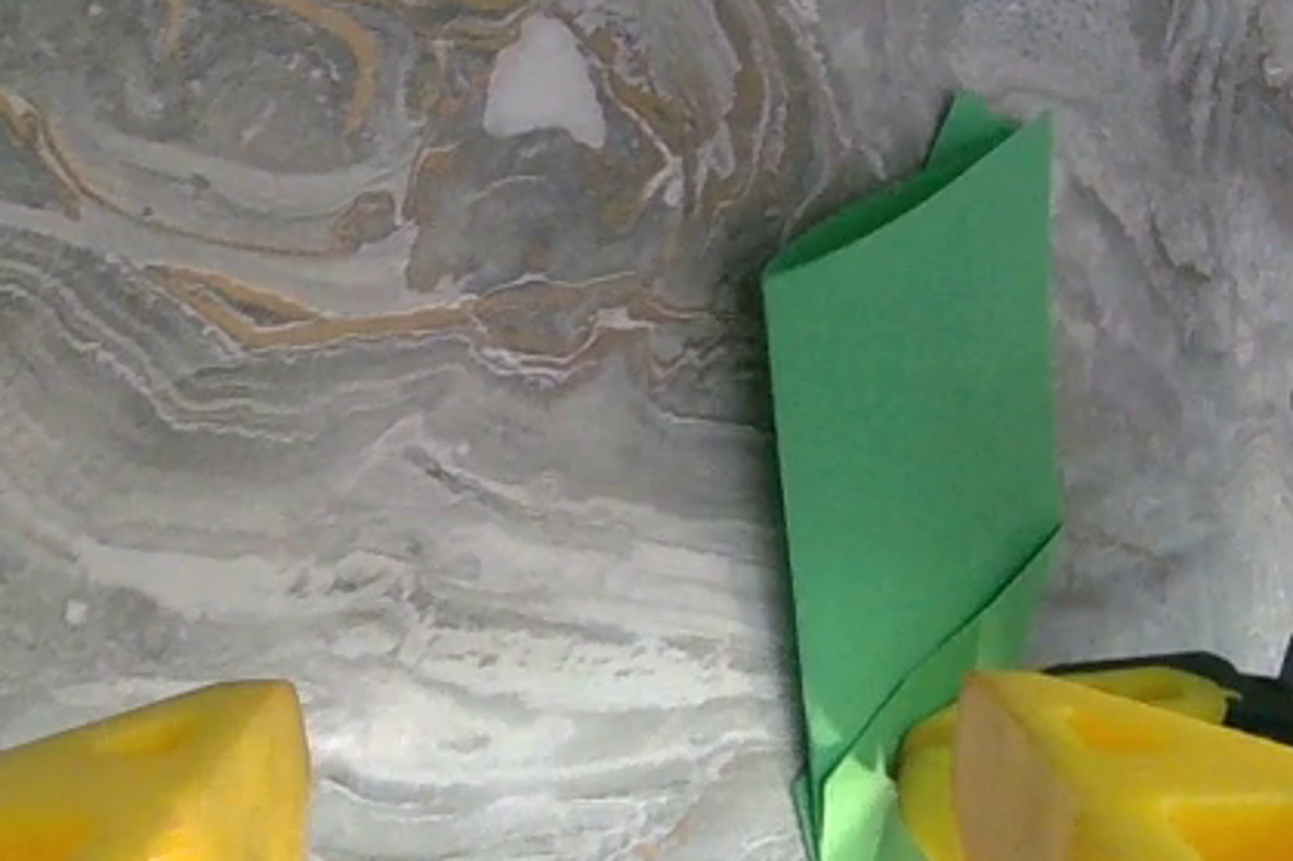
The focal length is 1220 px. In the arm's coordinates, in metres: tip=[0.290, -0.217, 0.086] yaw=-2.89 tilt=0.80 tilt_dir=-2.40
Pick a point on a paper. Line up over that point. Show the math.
Paper: at (918, 384)
Going straight down, the gripper lands at: (225, 535)
Gap right in the picture ≈ 0.136 m
Gap up in the picture ≈ 0.002 m
Picture right, in the arm's axes = (cos(yaw), sin(yaw)) = (cos(-2.89), sin(-2.89)) = (-0.969, -0.249)
Picture up, in the arm's axes = (-sin(yaw), cos(yaw)) = (0.249, -0.969)
Move = gap right * picture right + gap up * picture up = 0.136 * (-0.969, -0.249) + 0.002 * (0.249, -0.969) = (-0.131, -0.036) m
New position = tip + move = (0.290, -0.217) + (-0.131, -0.036) = (0.159, -0.253) m
Distance to move = sqrt((-0.131)^2 + (-0.036)^2) = 0.136 m
Lined up to begin with (within 0.02 m)? 0.136 >= 0.02, so no
